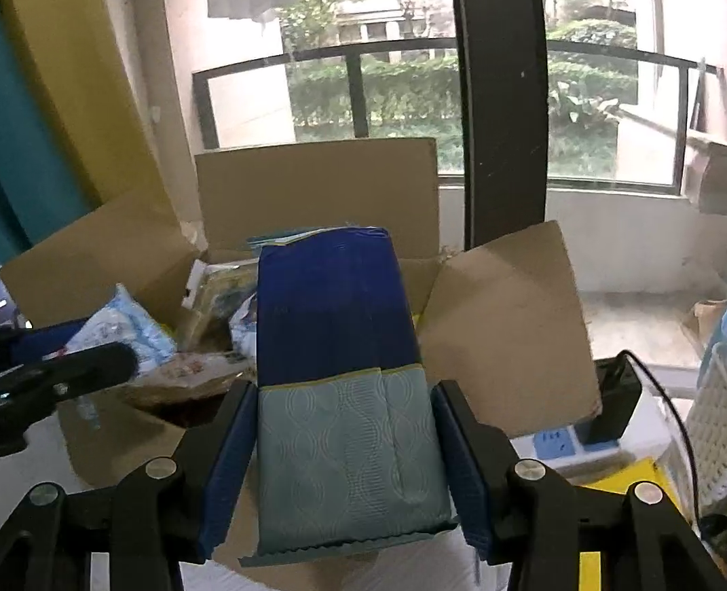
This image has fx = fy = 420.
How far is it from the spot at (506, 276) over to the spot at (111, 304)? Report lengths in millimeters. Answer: It's about 242 mm.
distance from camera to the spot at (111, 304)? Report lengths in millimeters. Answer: 170 mm.
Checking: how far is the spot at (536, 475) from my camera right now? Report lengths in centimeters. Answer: Estimated at 7 cm.
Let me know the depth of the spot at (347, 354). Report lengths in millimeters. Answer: 120 mm or so.
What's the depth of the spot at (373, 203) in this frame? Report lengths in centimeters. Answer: Depth: 37 cm.
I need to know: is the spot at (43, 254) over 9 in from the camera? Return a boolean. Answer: True
